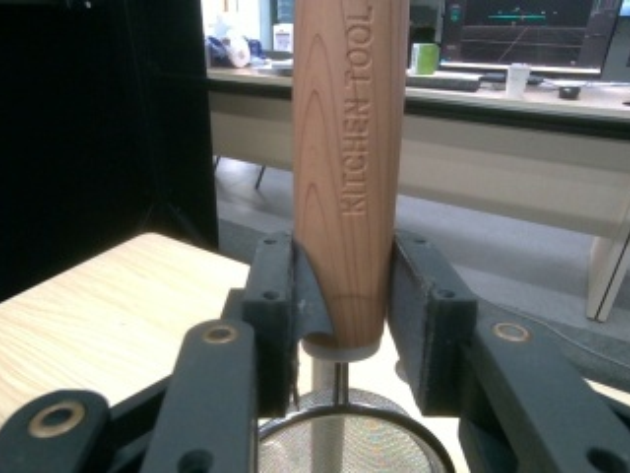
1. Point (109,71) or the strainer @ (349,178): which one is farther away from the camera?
point (109,71)
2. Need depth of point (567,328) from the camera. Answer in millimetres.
roughly 1285 mm
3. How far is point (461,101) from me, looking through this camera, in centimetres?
roughly 116.3 cm
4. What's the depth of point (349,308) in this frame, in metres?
roughly 0.095 m
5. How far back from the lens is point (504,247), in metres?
roughly 1.680 m
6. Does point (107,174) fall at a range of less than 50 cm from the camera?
no
